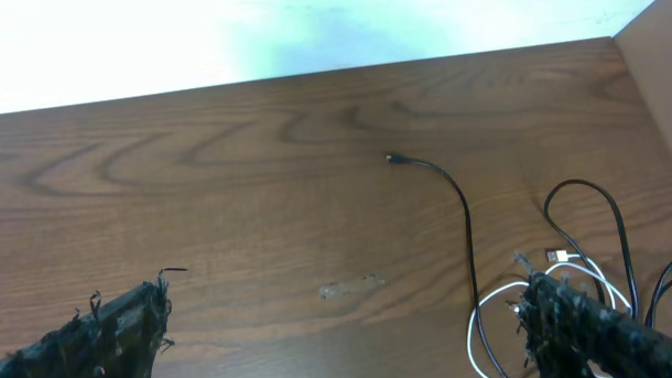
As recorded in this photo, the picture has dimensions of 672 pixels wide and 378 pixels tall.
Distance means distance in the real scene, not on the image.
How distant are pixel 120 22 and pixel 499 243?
52.1 cm

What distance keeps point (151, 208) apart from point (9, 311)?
18.8 centimetres

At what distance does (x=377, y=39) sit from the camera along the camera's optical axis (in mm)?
487

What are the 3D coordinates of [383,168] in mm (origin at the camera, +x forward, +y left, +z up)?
(492, -65, 29)

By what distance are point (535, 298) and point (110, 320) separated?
3.84 inches

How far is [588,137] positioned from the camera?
52.9 cm

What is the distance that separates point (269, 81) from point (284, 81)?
2.2 cm

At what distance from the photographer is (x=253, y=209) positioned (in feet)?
1.517

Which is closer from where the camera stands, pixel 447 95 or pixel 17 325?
pixel 17 325

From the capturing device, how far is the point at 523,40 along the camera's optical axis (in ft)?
1.814

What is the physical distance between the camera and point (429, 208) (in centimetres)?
47.8

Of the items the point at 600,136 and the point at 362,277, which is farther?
the point at 600,136

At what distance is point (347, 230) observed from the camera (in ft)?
1.516

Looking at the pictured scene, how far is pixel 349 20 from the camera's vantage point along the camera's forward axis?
0.444 meters

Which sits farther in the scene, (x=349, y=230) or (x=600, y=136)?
(x=600, y=136)

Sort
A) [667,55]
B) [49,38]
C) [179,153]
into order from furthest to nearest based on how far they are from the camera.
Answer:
1. [667,55]
2. [179,153]
3. [49,38]

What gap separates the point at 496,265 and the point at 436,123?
20.9 centimetres

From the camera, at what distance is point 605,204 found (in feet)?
1.631

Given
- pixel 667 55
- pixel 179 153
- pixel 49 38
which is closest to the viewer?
pixel 49 38

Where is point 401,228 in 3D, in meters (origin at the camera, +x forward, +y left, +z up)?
(0.468, -0.085, -0.052)

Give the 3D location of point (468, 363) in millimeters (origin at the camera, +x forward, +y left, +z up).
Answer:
(424, -157, -206)

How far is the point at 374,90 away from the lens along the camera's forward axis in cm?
52.7

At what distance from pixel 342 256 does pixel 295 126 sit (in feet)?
0.627
